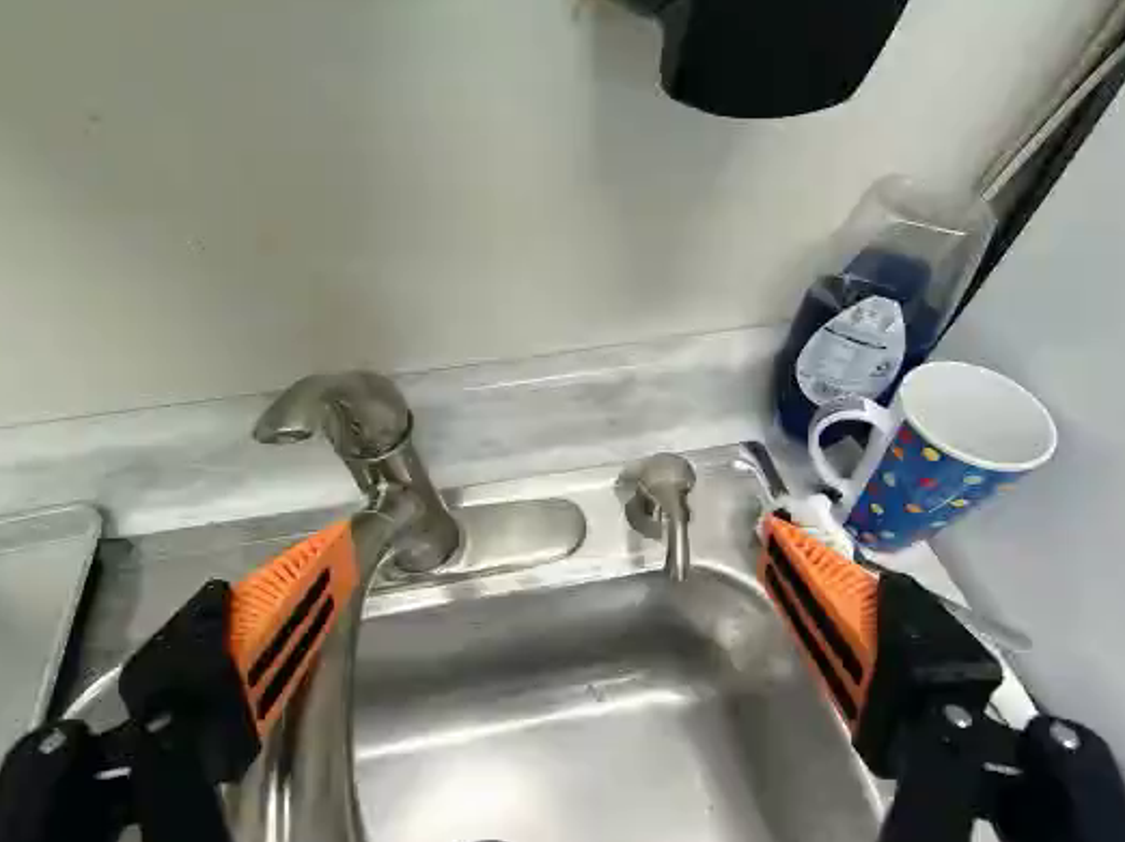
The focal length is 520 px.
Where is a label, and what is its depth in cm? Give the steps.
Location: (850, 358)
Endpoints: (807, 397), (901, 318)
Span in the image = sqrt((901 - 807)^2 + (397 - 318)^2) = 123 px
True span ≈ 9.1 cm
Distance from the camera = focal length * true span / span in the image = 520 * 9.1 / 123 = 38.5 cm
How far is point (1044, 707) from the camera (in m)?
0.34
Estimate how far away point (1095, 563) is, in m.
0.30
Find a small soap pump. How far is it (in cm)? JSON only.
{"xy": [884, 296], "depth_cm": 33.0}
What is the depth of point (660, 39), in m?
0.27
